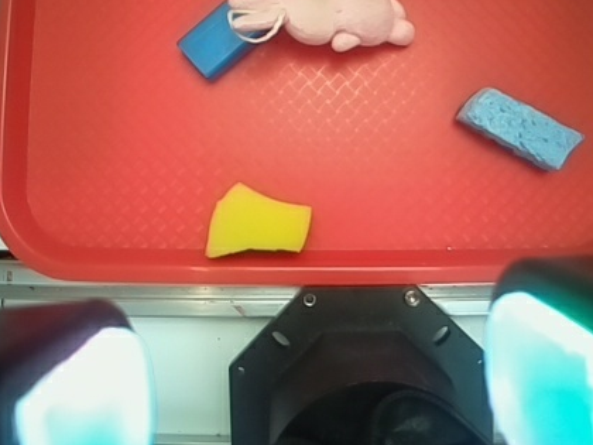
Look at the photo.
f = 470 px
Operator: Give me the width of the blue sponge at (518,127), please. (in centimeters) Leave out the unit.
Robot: 3.0
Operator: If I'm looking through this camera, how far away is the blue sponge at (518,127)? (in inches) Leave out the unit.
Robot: 10.7
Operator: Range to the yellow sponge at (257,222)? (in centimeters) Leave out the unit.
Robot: 26.2
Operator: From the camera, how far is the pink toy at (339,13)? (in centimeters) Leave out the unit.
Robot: 25.7
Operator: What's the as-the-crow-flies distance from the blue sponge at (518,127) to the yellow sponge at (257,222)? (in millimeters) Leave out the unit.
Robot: 162
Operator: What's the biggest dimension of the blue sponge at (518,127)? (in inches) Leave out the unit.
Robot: 2.8
